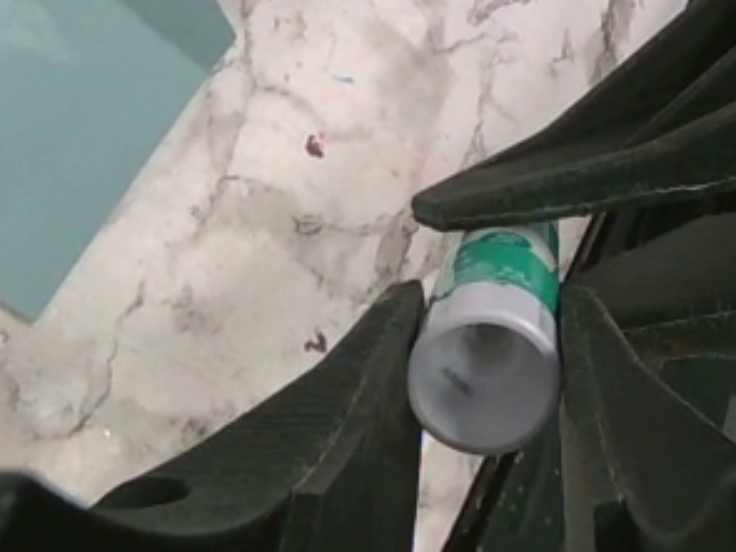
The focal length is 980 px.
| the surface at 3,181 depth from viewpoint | 32.9 cm |
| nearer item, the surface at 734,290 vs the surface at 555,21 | The surface at 734,290 |
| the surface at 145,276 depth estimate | 35.3 cm |
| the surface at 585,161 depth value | 15.0 cm |
